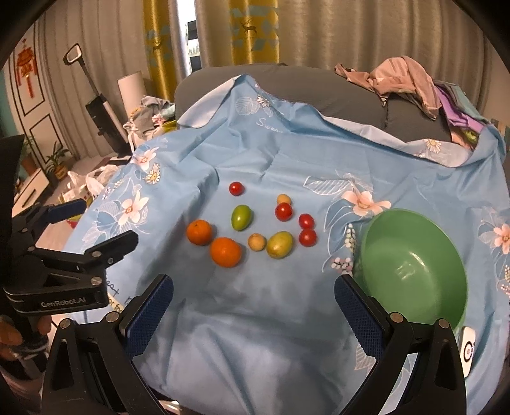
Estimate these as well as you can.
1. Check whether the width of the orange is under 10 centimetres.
Yes
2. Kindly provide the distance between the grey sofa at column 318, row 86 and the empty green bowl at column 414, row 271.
57.2 centimetres
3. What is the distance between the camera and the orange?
26.8 centimetres
